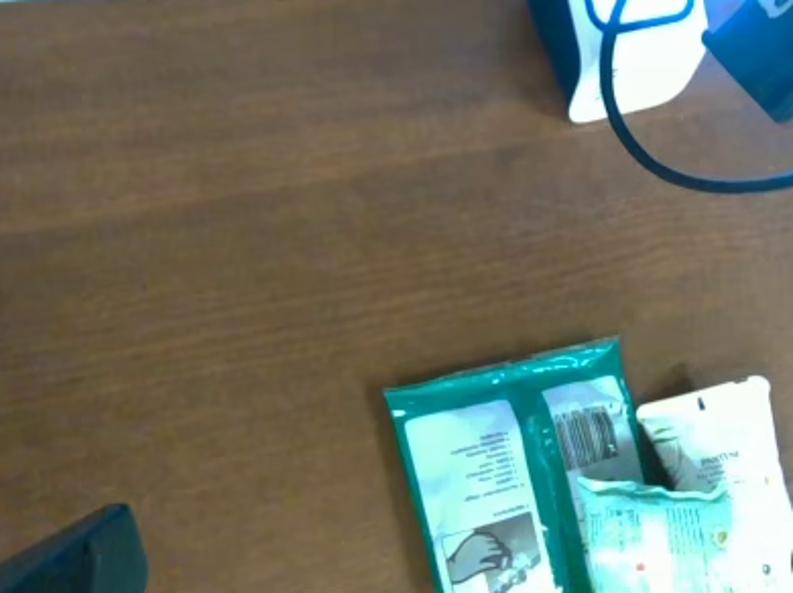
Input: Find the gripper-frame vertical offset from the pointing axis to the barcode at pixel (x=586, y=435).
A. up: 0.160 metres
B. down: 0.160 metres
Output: B
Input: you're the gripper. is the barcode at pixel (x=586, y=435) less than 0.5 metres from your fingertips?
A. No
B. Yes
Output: B
